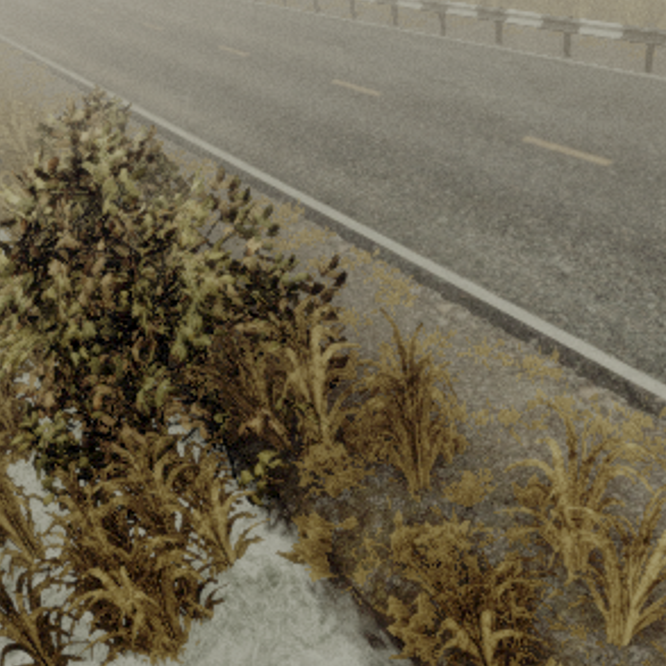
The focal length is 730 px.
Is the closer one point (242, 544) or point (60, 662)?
point (60, 662)

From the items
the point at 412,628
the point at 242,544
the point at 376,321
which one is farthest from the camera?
the point at 376,321

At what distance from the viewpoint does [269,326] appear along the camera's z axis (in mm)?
6994

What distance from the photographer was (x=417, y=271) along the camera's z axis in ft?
34.0

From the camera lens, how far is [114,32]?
2508 cm

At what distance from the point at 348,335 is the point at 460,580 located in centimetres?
391

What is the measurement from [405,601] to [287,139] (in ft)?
34.6

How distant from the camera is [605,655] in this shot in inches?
215

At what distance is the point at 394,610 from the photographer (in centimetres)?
620

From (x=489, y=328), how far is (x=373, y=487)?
285 centimetres

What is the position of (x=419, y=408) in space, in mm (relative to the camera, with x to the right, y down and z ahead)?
(770, 698, 6654)

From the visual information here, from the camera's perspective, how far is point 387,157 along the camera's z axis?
1325cm

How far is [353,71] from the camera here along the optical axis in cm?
1741

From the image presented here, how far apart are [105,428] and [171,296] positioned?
58.6 inches

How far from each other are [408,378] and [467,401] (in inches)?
76.2

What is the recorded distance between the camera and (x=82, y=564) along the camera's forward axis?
677 cm

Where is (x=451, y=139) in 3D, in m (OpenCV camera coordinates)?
(2.09, -3.44, 13.38)

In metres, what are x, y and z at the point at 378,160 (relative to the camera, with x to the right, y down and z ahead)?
(0.78, -3.07, 13.25)

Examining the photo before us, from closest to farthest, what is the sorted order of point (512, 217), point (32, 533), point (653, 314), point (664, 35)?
1. point (32, 533)
2. point (653, 314)
3. point (512, 217)
4. point (664, 35)

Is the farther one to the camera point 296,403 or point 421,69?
point 421,69

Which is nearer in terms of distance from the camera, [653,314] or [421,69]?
[653,314]

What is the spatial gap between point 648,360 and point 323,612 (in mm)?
4426

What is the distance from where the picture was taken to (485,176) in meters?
12.0
